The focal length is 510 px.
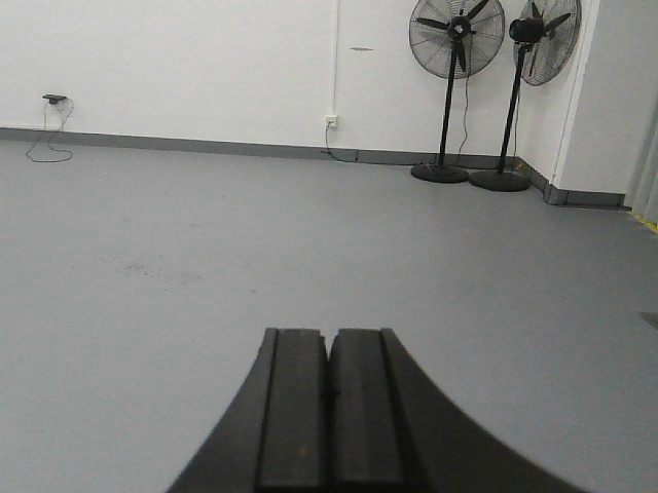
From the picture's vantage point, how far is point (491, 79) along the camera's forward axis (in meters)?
3.430

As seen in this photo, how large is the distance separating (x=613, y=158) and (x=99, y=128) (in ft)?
11.091

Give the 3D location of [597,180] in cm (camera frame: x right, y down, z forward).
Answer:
(153.9, -28.4, 295.9)

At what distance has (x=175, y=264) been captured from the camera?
7.016 ft

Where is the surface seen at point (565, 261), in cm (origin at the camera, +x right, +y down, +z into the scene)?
(106.9, 14.4, 232.9)

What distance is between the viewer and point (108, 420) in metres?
1.328

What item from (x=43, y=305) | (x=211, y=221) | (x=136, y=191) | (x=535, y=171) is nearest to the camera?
(x=43, y=305)

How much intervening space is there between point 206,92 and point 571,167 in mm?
2410

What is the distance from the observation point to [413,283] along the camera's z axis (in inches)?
81.53

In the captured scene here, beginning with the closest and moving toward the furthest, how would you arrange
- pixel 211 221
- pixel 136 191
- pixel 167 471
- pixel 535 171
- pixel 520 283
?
pixel 167 471, pixel 520 283, pixel 211 221, pixel 136 191, pixel 535 171

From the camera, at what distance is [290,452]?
9.5cm

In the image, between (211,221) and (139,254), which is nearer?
(139,254)

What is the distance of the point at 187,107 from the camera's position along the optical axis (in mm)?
3638

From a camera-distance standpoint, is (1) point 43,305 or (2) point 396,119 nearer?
(1) point 43,305

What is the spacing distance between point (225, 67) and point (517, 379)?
2.821m

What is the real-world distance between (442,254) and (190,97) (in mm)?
2224

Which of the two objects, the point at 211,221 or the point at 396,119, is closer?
the point at 211,221

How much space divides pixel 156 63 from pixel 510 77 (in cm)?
238.9

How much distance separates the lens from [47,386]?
1431 millimetres

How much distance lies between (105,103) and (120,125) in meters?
0.180

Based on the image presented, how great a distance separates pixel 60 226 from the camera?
7.998 ft

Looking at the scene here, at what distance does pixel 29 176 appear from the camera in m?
3.095

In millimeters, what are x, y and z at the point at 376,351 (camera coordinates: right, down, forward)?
(12, 31, 128)
